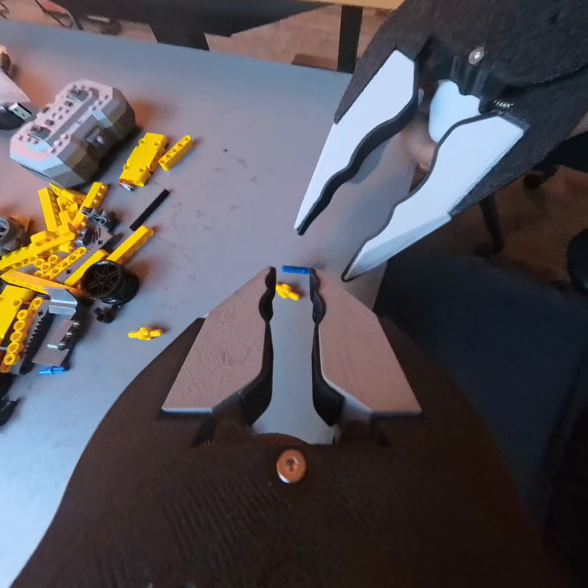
- Work out how far the spot at (x=294, y=282) is from the camera's viewpoint.
a. 187 mm
b. 108 mm
- a. 187 mm
- Taking 75 mm as the threshold, is the spot at (x=16, y=400) beyond it from the camera?
a. No
b. Yes
- b. Yes
- Tell me the distance from the viewpoint to the spot at (x=141, y=77).
a. 1071 mm
b. 550 mm
c. 145 mm
d. 282 mm
- d. 282 mm
- camera to the spot at (x=37, y=519) distance pls
a. 241 mm
b. 150 mm
- b. 150 mm
